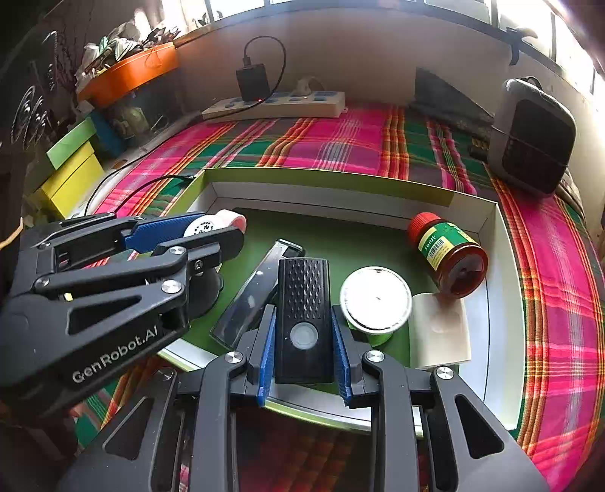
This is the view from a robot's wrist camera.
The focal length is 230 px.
Width-wise, the black remote located at (303, 330) comes in at 1.0in.
In this image, the depth of the black remote located at (303, 330) is roughly 4.1in.
The distance from the red-lidded brown jar located at (456, 260) to the black remote located at (303, 330) is 3.1in.
